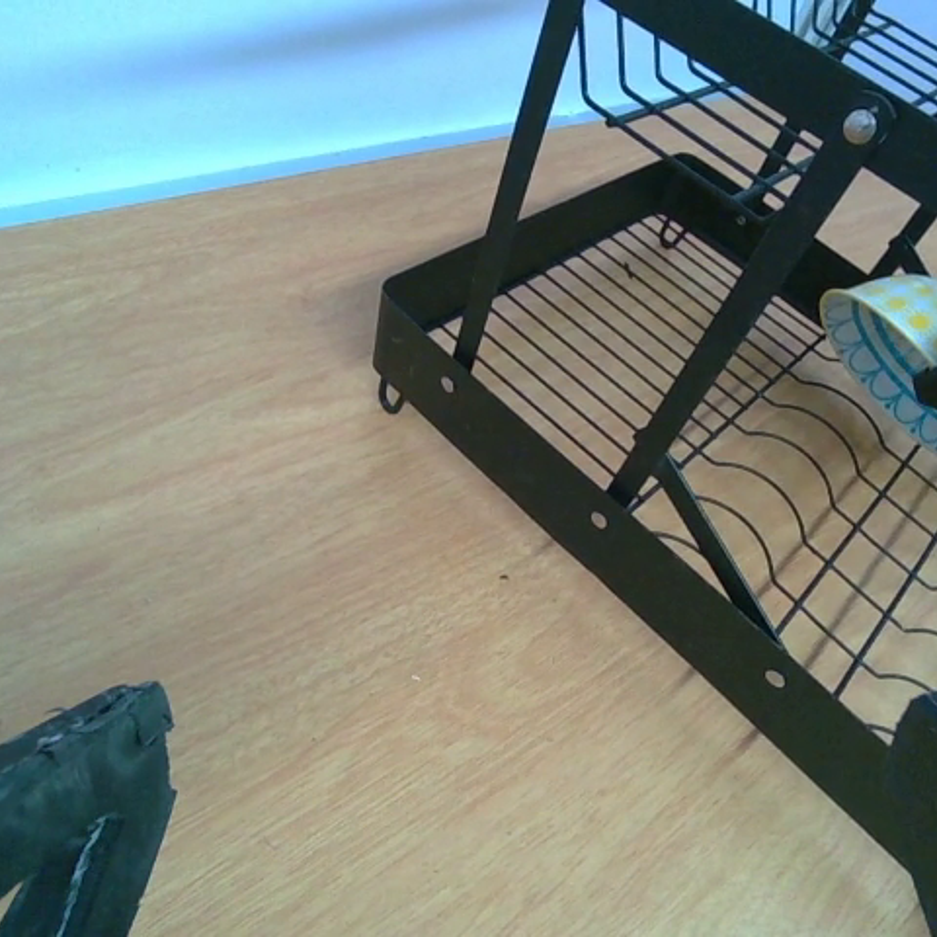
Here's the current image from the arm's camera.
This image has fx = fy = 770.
which direction should the gripper slide sideways so it gets farther from the sun-patterned bowl at (893, 326)?
Answer: left
The dish rack at (619, 352): which way does the sun-patterned bowl at (893, 326) have to move to get there, right or left?
Answer: left
